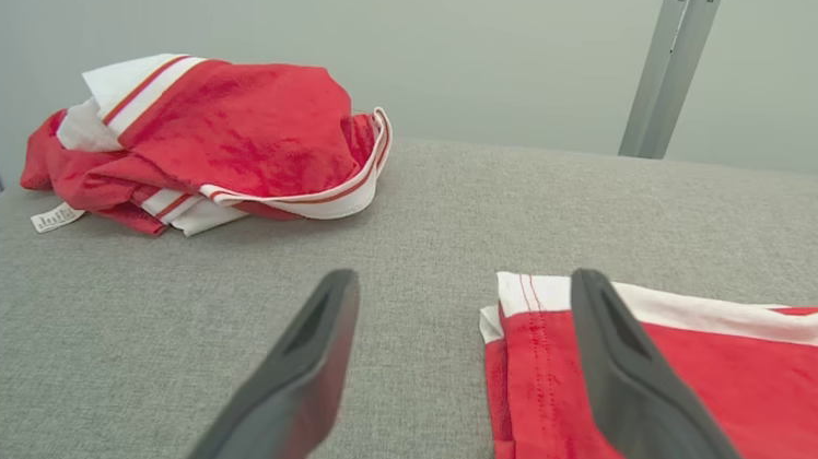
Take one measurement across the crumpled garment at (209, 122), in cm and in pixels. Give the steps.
Physical size ≈ 10.3 cm
Edge pixels: (199, 231), (215, 59)
Apparent size = √((215 − 199)² + (231 − 59)²) = 173 px
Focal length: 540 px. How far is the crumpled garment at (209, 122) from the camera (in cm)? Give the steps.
Depth = focal length × physical size / apparent size = 540 × 10.3 / 173 = 32.2 cm
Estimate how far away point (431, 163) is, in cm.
43.1
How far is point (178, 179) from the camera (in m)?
0.293
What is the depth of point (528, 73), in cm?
73.7
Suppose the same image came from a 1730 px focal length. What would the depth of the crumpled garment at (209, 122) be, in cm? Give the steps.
Depth = focal length × physical size / apparent size = 1730 × 10.3 / 173 = 103.0 cm
